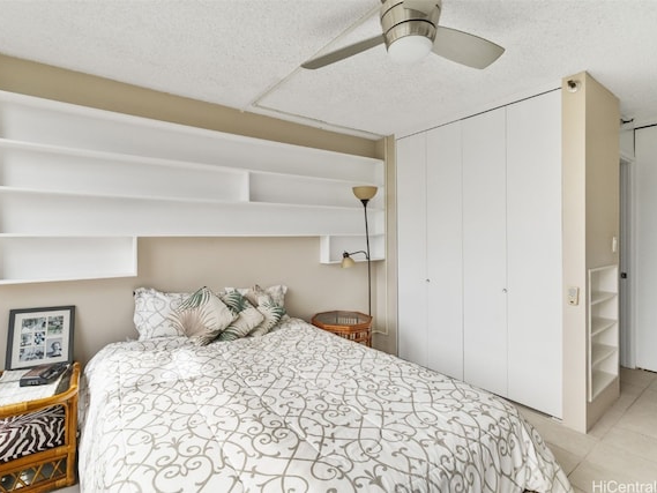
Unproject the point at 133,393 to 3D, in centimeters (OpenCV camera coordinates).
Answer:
(-90, 67, 154)

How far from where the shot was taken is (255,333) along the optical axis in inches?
99.6

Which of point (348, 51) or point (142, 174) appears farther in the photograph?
point (142, 174)

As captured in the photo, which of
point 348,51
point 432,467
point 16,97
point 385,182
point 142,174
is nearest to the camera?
point 432,467

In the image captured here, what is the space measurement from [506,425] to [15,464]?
2.29 metres

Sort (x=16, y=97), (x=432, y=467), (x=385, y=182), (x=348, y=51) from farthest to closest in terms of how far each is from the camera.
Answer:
(x=385, y=182)
(x=16, y=97)
(x=348, y=51)
(x=432, y=467)

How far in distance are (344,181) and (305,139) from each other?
0.55 m

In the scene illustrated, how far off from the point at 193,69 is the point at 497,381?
3.23 m

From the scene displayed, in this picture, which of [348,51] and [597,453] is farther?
[597,453]

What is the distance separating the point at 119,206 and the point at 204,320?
3.22ft

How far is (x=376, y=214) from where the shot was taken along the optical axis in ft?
12.3

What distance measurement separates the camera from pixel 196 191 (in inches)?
103

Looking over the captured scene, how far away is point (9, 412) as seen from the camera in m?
1.53

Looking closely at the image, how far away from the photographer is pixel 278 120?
10.1 feet

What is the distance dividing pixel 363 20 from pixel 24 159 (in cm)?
211

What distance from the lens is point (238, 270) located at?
2874 mm

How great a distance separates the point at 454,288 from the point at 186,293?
7.47ft

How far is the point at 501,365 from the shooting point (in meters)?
2.80

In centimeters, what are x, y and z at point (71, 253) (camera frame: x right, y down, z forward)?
(-167, 4, 216)

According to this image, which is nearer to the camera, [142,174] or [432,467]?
[432,467]

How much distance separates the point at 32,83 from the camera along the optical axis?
204cm

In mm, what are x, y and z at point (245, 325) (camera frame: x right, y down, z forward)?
(-615, 576, 2490)

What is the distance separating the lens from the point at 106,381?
1.70m
